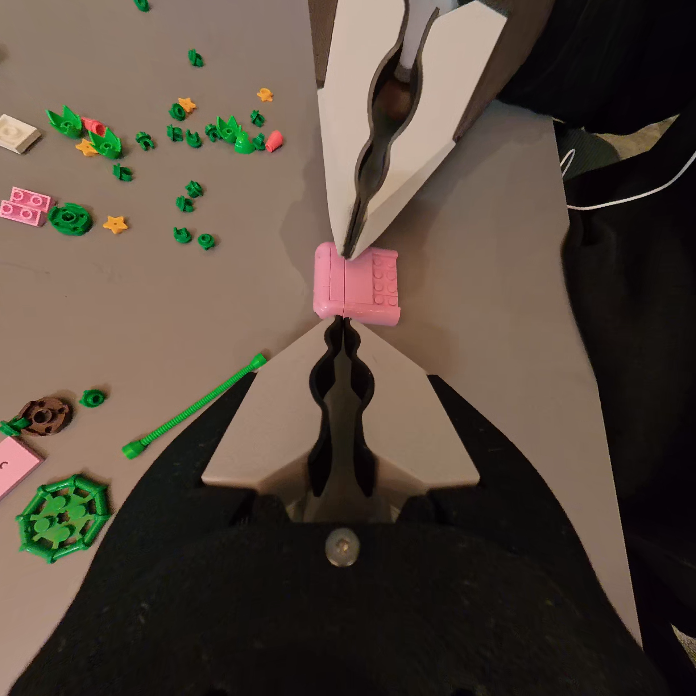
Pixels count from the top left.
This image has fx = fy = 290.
Tell which is farther away: the surface at (670, 495) or the surface at (612, 330).
A. the surface at (670, 495) B. the surface at (612, 330)
-> B
depth of the surface at (78, 346)
A. 133 mm B. 90 mm
-> A
Depth reading at the surface at (348, 246)?
A. 140 mm B. 72 mm
-> A
Calculate the distance from the surface at (213, 442) to the surface at (612, 330).
A. 235 mm B. 118 mm C. 468 mm D. 59 mm
-> A
Say the depth of the surface at (329, 520).
A. 136 mm B. 289 mm C. 64 mm
-> A
